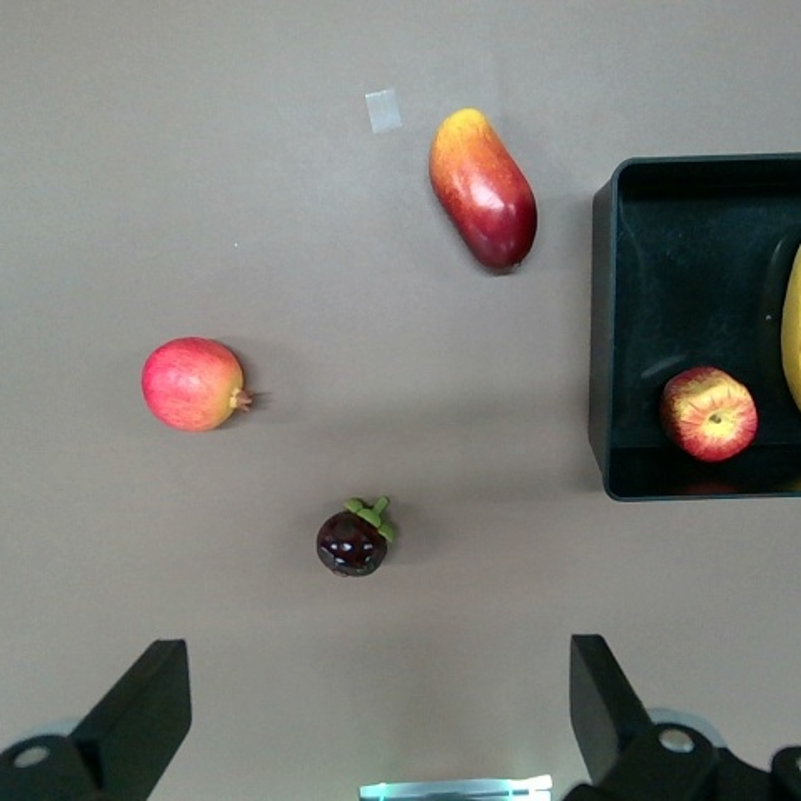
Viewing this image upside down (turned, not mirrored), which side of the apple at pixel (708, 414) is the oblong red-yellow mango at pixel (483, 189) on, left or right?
right
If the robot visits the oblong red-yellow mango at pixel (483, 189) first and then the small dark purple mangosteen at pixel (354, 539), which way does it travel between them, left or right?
left
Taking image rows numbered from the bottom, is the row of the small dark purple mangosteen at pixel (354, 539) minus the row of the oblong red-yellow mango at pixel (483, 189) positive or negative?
negative
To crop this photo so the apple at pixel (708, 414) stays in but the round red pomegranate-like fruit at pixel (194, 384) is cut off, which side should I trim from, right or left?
left
